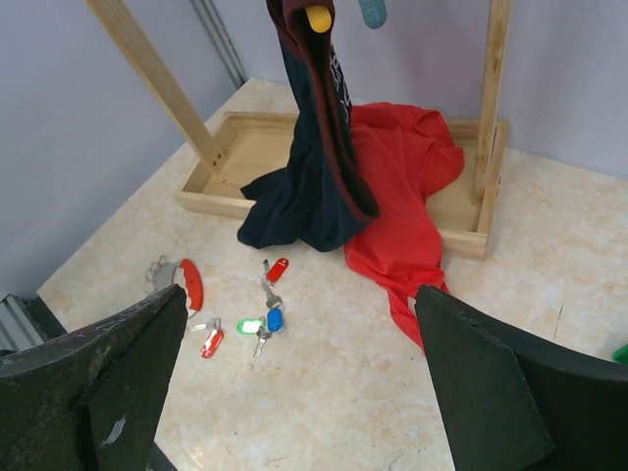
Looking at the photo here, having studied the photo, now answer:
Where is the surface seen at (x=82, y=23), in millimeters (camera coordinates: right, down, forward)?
(-433, -405, 713)

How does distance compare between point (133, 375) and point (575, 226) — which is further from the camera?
point (575, 226)

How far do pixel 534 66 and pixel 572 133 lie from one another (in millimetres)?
120

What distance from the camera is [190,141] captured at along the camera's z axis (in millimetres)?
738

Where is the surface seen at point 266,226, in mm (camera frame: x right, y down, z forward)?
(-79, -21, 644)

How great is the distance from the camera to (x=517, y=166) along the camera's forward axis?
625 millimetres

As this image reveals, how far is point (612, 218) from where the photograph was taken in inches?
21.16

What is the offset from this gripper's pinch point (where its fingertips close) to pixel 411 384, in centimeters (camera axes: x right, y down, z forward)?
(13.0, 16.8, 34.7)

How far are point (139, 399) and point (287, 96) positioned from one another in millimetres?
880

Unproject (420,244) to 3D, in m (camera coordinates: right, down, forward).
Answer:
(0.148, 0.008, 0.536)

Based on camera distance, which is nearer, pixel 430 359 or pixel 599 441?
pixel 599 441

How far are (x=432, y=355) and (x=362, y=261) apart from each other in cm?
43.3

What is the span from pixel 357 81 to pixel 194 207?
41.2 cm

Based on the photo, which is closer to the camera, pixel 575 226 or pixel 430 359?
pixel 430 359

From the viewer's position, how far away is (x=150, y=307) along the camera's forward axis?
0.114 meters

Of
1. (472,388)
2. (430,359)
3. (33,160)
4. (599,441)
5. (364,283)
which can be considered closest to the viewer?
(599,441)

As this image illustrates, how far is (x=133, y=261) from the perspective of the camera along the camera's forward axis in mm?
754

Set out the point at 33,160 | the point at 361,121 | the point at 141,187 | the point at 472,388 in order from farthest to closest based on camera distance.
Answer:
the point at 141,187
the point at 33,160
the point at 361,121
the point at 472,388

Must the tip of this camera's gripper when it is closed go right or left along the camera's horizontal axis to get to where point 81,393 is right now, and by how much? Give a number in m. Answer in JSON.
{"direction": "left", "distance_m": 0.044}

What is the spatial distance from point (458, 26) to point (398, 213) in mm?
289

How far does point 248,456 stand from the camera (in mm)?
504

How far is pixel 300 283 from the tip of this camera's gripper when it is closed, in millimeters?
477

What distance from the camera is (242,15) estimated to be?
83.1 cm

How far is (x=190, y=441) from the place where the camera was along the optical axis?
21.11 inches

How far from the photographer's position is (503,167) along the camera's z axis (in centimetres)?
63.3

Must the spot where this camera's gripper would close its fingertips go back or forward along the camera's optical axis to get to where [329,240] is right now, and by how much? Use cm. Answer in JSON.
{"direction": "forward", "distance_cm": 41.1}

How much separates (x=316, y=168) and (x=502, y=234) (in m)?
0.296
